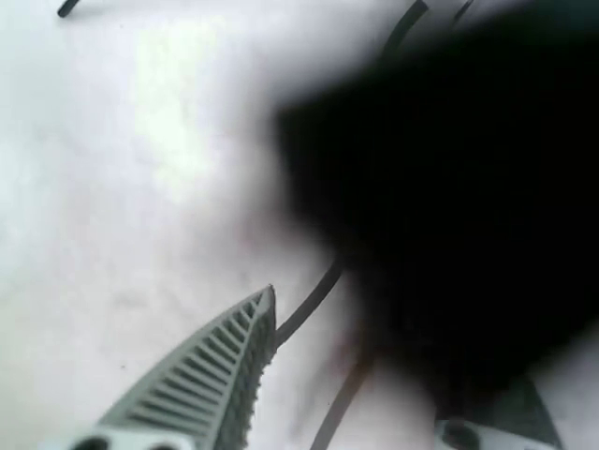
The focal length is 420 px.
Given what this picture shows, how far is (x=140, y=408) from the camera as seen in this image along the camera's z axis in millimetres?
79

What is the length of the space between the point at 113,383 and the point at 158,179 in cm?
7.0

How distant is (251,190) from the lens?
0.453ft

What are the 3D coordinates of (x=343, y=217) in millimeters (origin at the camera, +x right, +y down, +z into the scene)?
(17, -1, 135)

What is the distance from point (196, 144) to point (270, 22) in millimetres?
45

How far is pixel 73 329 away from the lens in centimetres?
14.4

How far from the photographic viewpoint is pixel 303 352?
13.7 centimetres

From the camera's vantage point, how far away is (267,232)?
5.43 inches

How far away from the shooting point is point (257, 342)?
10.6cm

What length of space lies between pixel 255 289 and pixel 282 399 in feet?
0.121

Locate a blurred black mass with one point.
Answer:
(448, 206)

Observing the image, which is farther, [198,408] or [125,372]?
[125,372]

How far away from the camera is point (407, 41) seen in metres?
0.132

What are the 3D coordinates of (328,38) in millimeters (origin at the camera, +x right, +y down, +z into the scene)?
(12, -57, 134)

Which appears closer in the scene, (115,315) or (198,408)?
(198,408)

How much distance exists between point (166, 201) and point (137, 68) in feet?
0.144

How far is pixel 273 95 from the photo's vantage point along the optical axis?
0.448 feet
